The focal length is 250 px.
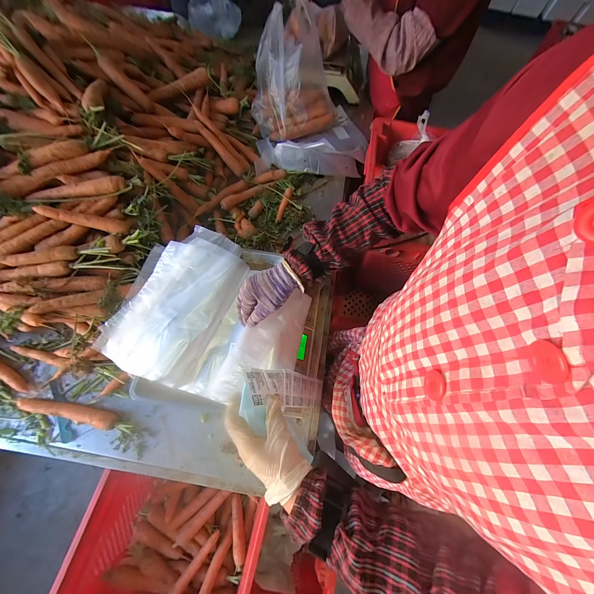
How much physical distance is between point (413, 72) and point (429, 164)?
680 mm

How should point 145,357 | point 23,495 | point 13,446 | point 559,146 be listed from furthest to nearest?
point 23,495, point 13,446, point 145,357, point 559,146

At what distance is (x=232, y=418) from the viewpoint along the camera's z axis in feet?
1.131

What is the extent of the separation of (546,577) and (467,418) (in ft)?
0.321

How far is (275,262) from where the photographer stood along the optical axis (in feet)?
1.867

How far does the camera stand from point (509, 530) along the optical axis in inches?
6.63

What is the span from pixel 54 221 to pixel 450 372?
0.765 m

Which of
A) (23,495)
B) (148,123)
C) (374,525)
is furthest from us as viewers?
(23,495)

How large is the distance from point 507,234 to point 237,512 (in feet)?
3.203

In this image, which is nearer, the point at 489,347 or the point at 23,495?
the point at 489,347

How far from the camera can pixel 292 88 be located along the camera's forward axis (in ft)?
2.441

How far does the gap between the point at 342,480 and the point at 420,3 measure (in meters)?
1.026

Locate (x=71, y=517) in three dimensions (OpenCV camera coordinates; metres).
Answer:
(-0.969, 0.950, 1.078)

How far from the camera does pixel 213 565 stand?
69.4cm

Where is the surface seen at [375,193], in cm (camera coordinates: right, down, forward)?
(12.2, -16.1, 39.2)

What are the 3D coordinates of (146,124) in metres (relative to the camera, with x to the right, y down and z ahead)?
(-0.444, -0.509, 0.739)

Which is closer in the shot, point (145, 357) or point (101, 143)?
point (145, 357)

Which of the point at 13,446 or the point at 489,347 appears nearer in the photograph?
the point at 489,347

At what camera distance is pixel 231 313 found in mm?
528

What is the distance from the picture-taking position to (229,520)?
770 mm

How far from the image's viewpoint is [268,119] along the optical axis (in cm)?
77.8

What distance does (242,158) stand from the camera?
755mm

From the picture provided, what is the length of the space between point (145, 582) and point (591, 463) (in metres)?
1.073
